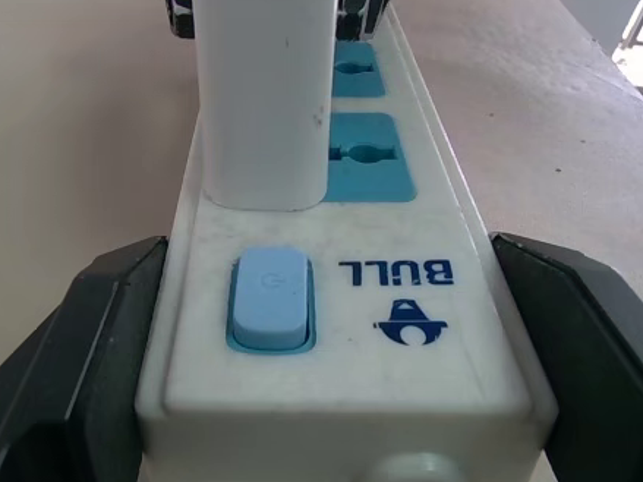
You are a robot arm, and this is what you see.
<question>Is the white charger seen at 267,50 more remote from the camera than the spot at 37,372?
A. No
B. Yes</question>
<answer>B.</answer>
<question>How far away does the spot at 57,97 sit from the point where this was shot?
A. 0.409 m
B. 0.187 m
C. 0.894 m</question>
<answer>B.</answer>
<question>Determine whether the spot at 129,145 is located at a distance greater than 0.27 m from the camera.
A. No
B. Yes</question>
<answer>A.</answer>
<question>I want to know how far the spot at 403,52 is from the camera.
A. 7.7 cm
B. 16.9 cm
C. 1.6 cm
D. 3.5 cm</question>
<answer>B.</answer>
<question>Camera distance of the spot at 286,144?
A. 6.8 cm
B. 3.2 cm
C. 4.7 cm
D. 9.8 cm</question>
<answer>D.</answer>
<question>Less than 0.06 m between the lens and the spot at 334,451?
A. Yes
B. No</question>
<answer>B.</answer>
